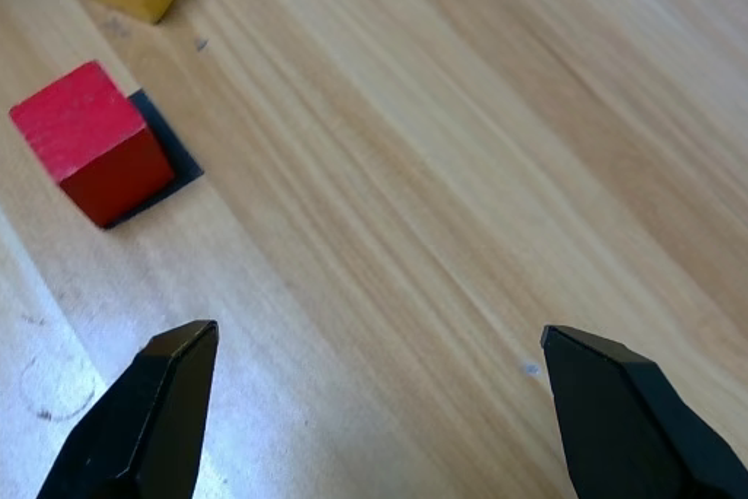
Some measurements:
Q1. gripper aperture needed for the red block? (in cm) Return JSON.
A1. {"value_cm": 3.8}

